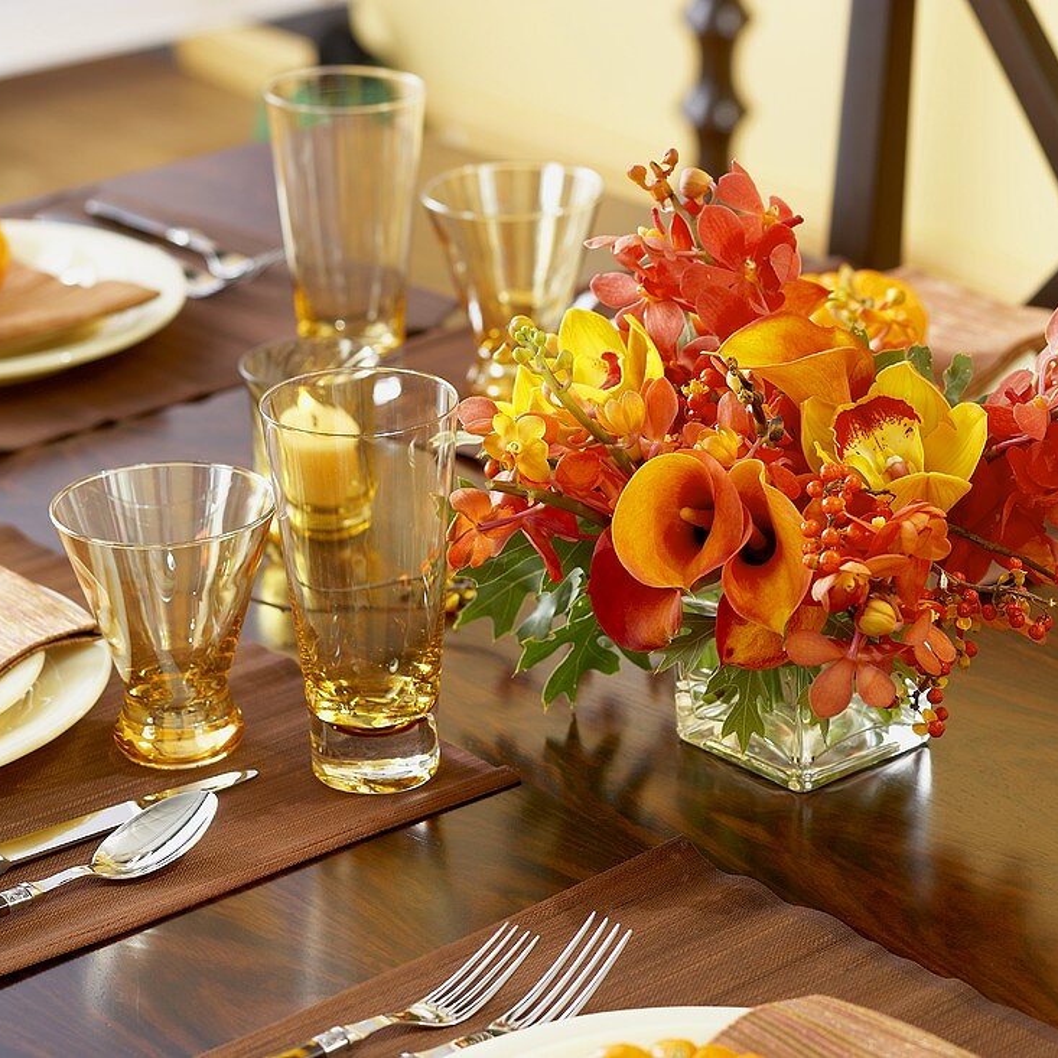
**is the glass tumbler at column 365, row 562 over 10cm wide
Write 1 for yes and 0 for no.**
0

**Quick one: depth of the glass tumbler at column 365, row 562 in cm? Number only.**
120.1

**Could you tell me how long the square glass vase at column 790, row 728 is in the real world in cm? Number only.**
10.8

**Length of the glass tumbler at column 365, row 562 in cm? Number only.**
17.4

**Any idea how far the white plate at column 612, row 1029 is from the brown placemat at column 694, row 966 in cm? Number only.**
7.7

